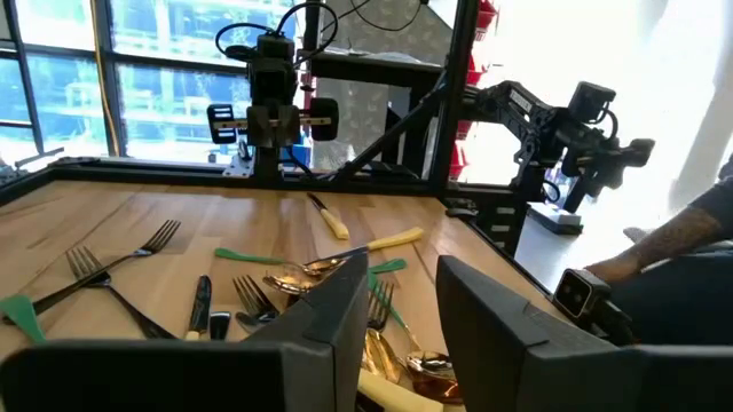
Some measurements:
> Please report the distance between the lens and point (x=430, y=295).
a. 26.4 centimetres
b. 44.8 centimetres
b. 44.8 centimetres
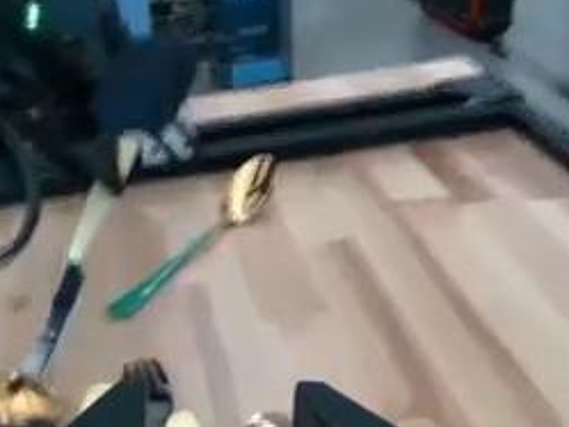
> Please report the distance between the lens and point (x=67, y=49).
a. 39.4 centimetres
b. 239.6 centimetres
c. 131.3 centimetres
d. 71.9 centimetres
a. 39.4 centimetres
